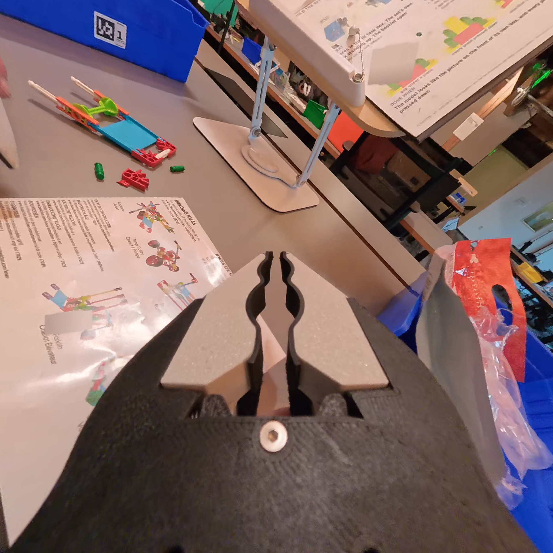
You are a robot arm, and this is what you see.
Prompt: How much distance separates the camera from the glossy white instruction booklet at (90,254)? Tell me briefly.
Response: Measured from the camera, the glossy white instruction booklet at (90,254) is 16.7 centimeters away.

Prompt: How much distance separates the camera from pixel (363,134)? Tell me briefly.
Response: Measured from the camera, pixel (363,134) is 118.4 centimeters away.

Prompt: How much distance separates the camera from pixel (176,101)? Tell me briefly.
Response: Measured from the camera, pixel (176,101) is 39.4 centimeters away.

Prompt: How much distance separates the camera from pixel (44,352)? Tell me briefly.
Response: Measured from the camera, pixel (44,352) is 12.4 centimeters away.

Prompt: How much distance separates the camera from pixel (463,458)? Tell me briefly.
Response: Measured from the camera, pixel (463,458) is 5.0 centimeters away.

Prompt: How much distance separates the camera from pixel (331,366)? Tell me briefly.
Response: Measured from the camera, pixel (331,366) is 6.8 centimeters away.

